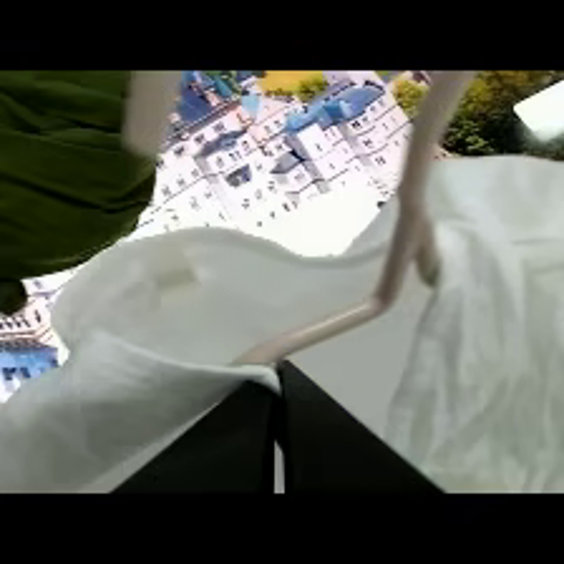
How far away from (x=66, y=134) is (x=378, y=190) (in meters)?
0.315

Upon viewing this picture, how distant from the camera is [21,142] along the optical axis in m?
0.559

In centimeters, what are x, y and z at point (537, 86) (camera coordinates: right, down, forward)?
(30.9, -23.1, 68.1)

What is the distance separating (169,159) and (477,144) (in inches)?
13.01

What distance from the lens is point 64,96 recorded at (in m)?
0.614

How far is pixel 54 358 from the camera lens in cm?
56.9

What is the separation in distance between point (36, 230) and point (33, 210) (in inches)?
0.74

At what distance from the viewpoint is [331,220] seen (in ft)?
2.047

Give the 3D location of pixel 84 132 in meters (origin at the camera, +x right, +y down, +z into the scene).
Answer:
(-0.168, -0.150, 0.567)

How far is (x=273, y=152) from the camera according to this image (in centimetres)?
65.0

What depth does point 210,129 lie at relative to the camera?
2.159 feet

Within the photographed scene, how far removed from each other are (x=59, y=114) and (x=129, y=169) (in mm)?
109

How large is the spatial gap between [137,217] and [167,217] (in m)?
0.031

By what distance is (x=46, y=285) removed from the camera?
594 mm

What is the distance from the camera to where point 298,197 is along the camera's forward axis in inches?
24.90

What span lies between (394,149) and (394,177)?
0.112 ft

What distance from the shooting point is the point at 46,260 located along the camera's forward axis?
1.895ft

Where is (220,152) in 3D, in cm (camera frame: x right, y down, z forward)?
(-4.6, -14.9, 64.9)
